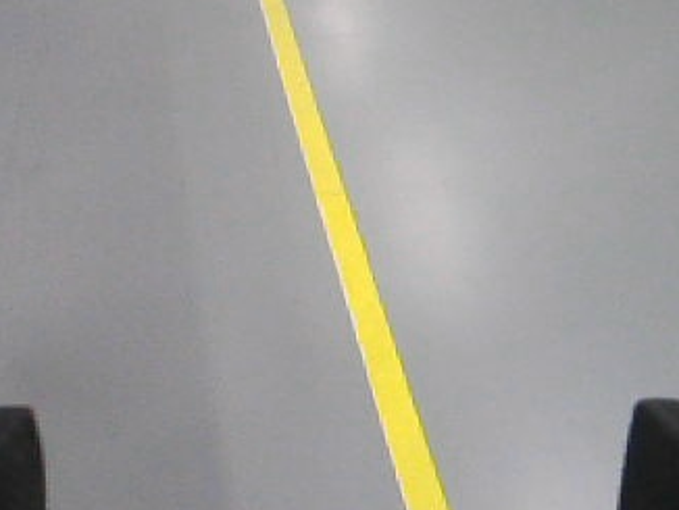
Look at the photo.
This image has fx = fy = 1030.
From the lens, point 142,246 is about 1716 millimetres away.
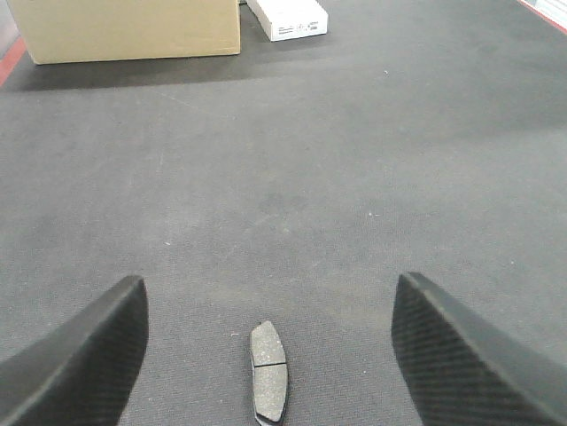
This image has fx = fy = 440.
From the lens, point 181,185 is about 653 millimetres away.
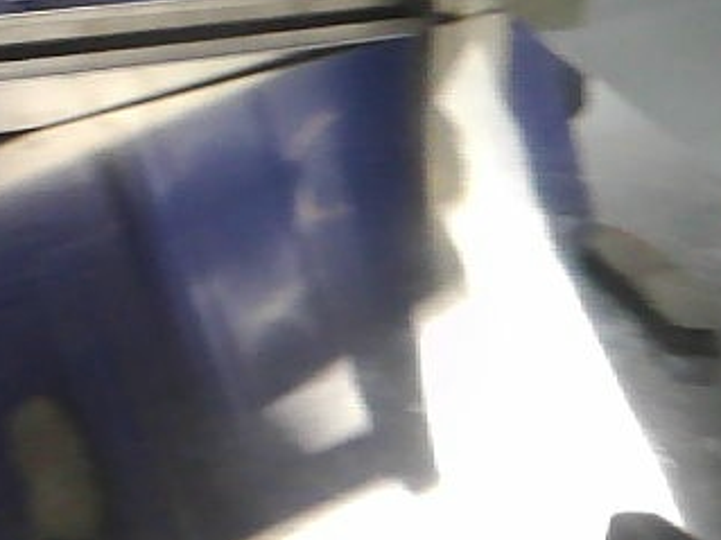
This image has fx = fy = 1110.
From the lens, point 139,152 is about 769 millimetres away.
